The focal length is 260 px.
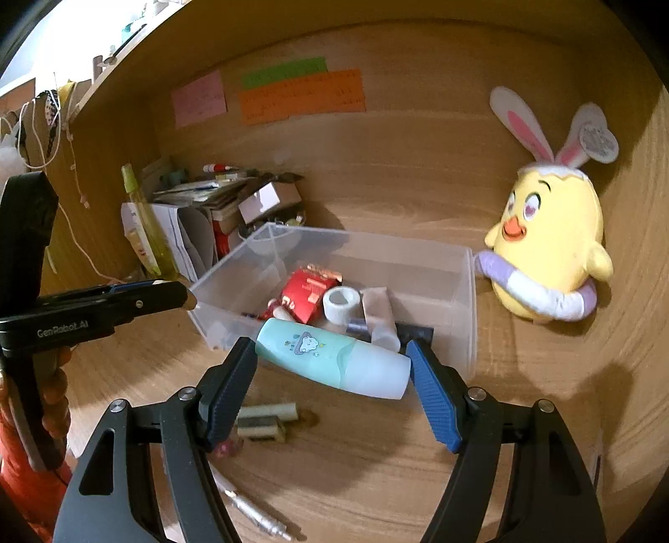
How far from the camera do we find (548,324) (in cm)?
22.8

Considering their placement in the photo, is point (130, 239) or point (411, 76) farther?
point (130, 239)

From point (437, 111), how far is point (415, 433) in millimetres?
359

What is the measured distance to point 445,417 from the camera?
0.068 metres

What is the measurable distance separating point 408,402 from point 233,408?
0.544ft

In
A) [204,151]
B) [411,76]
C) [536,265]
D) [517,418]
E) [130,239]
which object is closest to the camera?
[517,418]

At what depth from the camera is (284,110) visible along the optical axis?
0.330m

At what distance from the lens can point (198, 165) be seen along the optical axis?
0.440m

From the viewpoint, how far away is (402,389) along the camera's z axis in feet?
0.330

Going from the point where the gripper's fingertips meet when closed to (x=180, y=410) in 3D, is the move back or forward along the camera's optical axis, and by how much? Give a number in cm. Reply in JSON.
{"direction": "back", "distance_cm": 6.7}

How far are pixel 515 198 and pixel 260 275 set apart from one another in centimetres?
32.6

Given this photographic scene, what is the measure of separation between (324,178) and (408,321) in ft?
0.813

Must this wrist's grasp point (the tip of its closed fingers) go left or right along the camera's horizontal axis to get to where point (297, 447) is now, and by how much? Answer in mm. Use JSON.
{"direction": "left", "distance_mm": 28}

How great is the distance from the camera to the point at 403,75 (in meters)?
0.248

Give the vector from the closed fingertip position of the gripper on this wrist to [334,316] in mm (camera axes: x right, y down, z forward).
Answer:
(4, 5, 144)

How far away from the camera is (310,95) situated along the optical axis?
1.001 feet

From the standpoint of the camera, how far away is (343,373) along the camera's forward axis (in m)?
0.104

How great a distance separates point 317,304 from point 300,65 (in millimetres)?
336

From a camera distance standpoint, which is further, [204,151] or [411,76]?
[204,151]

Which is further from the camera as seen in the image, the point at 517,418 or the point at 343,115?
the point at 343,115

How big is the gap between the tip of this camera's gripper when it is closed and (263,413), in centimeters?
10.9

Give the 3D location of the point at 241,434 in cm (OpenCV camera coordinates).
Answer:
(-6.9, 12.1, 16.6)

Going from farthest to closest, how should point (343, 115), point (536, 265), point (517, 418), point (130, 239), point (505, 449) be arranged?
point (130, 239) > point (343, 115) > point (536, 265) > point (505, 449) > point (517, 418)

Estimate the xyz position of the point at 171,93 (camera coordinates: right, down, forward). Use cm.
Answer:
(-32.3, -37.8, 35.1)

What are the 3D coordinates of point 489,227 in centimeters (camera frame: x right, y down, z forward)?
(23.5, -7.5, 32.4)

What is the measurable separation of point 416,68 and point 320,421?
16.07 inches

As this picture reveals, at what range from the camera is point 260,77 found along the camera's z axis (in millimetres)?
303
